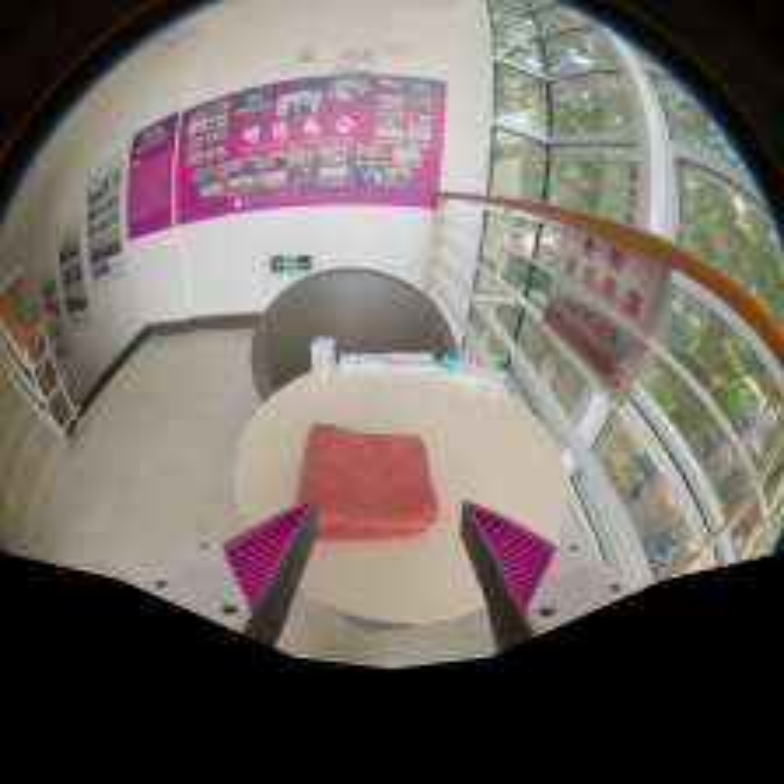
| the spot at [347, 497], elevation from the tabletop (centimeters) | 3.6 |
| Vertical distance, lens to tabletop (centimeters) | 39.0 |
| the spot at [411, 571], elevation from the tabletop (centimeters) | 0.0 |
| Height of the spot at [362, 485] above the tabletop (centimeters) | 3.6 |
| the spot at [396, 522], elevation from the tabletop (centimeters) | 3.9 |
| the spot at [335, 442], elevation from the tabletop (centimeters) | 4.0 |
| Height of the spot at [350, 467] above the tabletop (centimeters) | 3.4 |
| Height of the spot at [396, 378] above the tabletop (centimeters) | 0.0 |
